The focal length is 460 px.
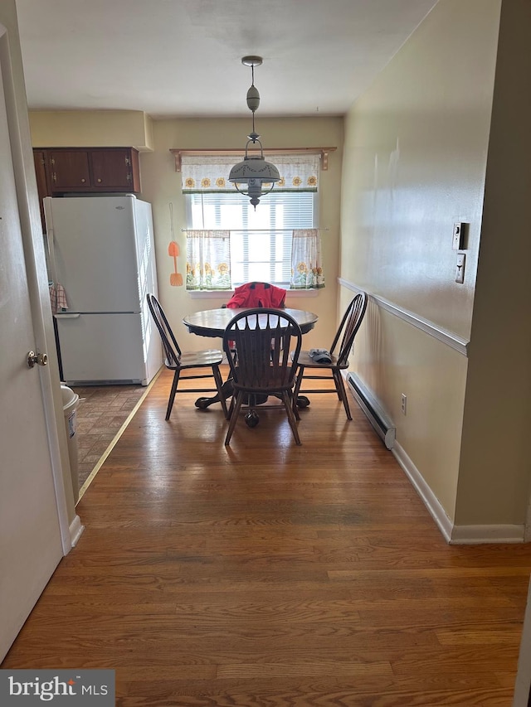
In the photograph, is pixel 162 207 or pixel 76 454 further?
pixel 162 207

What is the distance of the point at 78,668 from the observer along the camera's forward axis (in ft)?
4.90

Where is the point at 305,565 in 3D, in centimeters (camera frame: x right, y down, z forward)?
(17, 89, 194)

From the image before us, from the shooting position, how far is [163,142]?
4516mm

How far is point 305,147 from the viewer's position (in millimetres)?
4527

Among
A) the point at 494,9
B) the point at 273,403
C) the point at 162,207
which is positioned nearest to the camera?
the point at 494,9

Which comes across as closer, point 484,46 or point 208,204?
point 484,46

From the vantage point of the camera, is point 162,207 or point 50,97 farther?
point 162,207

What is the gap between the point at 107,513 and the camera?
2.33 m

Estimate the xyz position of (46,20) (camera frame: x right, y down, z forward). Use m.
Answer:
(-1.10, -1.67, 2.32)

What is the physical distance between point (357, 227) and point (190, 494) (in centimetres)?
268

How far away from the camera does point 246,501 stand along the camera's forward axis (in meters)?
2.42

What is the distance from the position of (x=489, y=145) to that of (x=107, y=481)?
2.47m

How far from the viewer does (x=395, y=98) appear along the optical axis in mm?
2875

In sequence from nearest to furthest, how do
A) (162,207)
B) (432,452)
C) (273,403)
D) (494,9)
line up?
(494,9)
(432,452)
(273,403)
(162,207)

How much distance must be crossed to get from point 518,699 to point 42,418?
1.75m

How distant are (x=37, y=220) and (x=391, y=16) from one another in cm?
201

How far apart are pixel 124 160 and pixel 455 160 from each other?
10.5ft

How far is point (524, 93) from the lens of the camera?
1.70m

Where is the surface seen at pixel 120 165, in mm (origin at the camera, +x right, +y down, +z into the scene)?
(-1326, -1725, 4242)

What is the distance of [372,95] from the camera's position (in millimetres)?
3391

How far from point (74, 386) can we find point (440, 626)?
12.2 feet

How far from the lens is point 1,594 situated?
151cm
